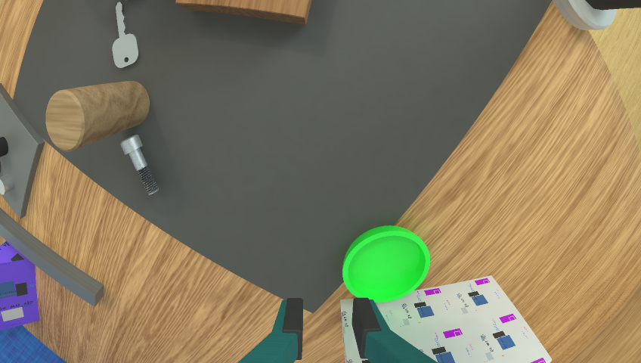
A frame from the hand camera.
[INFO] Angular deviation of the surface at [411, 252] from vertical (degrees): 90
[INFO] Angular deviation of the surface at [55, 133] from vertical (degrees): 90
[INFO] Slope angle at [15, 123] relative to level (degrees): 1
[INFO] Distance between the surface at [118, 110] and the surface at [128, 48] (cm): 5.9
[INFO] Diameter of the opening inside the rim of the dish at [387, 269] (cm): 6.2
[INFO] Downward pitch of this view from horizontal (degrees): 70
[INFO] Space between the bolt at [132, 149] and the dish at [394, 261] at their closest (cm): 15.0
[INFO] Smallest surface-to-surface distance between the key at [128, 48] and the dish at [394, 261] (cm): 20.9
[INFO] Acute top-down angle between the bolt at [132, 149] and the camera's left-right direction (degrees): 71
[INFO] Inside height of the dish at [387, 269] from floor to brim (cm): 1.0
